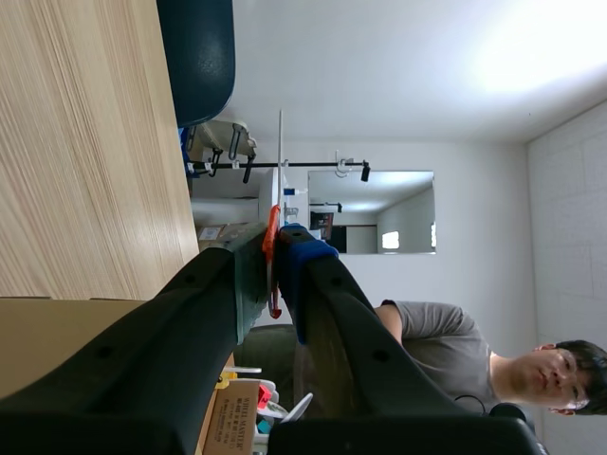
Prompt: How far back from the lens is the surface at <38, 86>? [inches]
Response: 9.5 inches

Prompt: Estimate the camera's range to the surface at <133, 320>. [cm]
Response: 7.1 centimeters

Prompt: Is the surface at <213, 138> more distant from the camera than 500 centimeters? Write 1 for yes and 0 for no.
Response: 0

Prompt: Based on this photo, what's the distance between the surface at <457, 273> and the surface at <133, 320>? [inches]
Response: 109.1 inches

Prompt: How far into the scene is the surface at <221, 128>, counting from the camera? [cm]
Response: 215.4 centimeters

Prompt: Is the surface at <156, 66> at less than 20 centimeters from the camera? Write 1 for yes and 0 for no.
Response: 0

